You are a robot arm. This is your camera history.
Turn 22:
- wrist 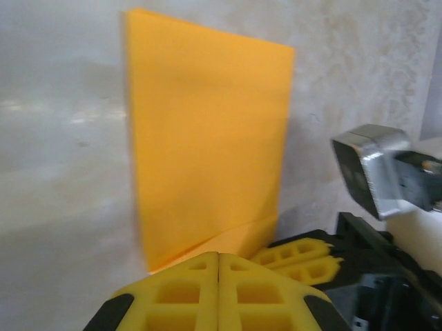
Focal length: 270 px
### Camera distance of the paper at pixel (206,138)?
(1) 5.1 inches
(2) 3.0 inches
1

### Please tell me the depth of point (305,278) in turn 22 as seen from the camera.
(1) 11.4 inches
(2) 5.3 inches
2

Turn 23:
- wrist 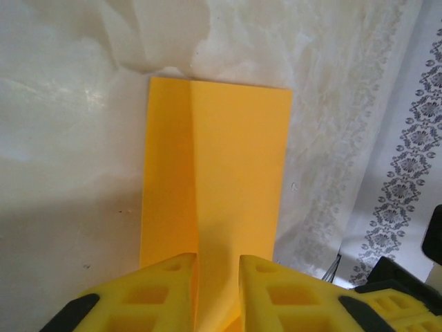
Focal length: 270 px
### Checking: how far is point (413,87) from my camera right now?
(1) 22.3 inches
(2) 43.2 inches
1

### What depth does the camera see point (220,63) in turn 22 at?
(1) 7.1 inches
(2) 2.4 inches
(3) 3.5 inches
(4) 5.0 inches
4

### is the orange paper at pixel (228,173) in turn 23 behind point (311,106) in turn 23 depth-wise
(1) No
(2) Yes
1

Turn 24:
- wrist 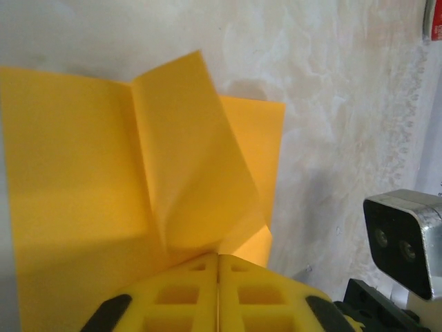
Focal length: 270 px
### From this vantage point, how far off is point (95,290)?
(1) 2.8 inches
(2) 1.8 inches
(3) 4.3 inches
1

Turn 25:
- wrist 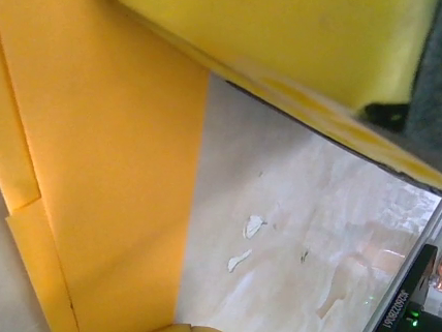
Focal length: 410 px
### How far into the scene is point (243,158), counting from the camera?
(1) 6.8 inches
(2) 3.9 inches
2

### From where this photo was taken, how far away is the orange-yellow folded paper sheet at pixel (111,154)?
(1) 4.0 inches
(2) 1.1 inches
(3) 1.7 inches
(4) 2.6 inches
4

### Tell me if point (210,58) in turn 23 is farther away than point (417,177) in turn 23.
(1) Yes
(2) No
2

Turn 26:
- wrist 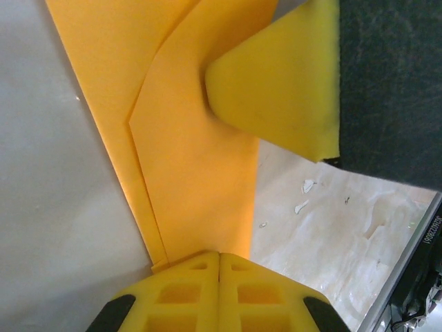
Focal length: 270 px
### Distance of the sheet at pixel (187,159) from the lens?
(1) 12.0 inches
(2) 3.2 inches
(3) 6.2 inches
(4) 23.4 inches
2

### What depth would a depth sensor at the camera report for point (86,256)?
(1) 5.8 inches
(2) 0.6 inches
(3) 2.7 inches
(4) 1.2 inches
3

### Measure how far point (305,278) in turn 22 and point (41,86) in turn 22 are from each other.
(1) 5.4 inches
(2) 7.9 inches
1

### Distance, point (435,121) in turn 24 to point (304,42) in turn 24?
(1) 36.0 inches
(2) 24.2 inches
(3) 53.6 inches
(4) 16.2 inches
2

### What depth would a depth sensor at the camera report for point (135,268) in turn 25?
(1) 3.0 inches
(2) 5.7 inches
1

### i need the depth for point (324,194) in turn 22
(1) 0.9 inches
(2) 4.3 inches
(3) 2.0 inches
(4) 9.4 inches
4

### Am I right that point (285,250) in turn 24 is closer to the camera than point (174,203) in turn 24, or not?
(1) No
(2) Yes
1

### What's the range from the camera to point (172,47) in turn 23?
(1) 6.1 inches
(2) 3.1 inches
2

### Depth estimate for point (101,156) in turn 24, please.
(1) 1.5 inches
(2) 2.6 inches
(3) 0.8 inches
2

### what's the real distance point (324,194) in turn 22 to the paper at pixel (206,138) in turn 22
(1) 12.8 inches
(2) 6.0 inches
2

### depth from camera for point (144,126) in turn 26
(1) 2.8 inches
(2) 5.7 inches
1

